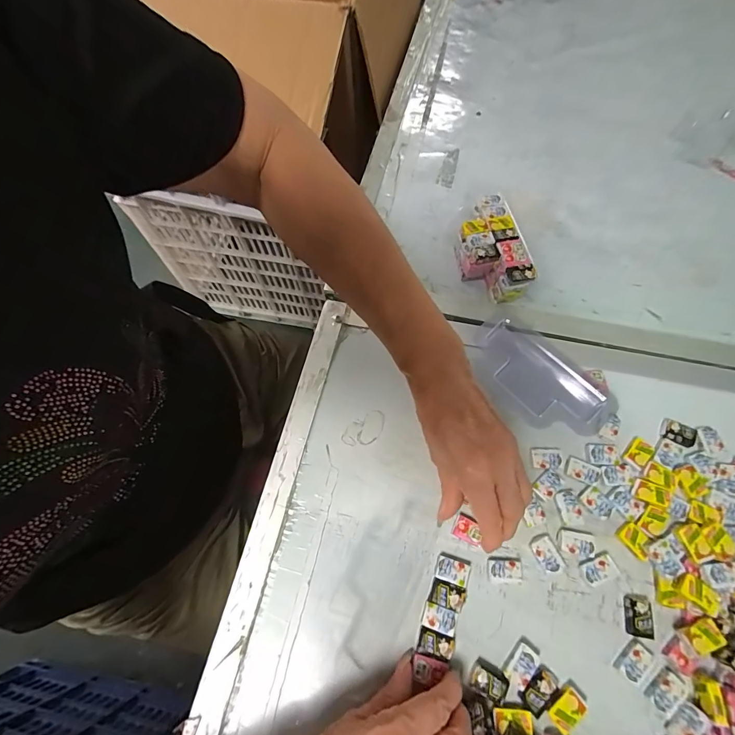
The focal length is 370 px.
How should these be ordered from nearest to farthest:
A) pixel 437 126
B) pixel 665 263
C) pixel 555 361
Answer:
pixel 555 361 < pixel 665 263 < pixel 437 126

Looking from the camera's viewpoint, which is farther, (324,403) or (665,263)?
(665,263)

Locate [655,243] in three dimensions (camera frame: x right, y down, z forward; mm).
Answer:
(330, -141, 427)

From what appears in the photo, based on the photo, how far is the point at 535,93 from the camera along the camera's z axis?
56.3 cm

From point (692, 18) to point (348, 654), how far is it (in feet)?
3.351

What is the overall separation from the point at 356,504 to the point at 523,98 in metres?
0.617

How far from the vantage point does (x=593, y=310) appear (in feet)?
1.274

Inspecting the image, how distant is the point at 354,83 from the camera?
0.515m

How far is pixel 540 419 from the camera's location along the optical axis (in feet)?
1.072

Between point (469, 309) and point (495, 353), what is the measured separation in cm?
5.7

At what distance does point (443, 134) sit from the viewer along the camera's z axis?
509 mm

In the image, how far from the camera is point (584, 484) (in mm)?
306

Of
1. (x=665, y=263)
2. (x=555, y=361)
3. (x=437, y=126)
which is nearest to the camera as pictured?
(x=555, y=361)

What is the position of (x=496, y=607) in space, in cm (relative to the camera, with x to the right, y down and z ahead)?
(10.0, 18.6, 27.5)

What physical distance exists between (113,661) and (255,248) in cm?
100.5

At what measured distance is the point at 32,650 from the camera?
817 millimetres

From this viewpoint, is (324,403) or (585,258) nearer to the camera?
(324,403)

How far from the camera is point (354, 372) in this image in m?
0.369

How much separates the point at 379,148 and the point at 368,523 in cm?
45.8

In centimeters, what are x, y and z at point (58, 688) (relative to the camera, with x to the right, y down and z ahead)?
(-65.2, 68.0, 76.8)

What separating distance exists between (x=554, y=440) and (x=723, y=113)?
21.55 inches

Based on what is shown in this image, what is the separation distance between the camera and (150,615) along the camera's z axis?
0.364 m

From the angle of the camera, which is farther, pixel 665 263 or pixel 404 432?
pixel 665 263
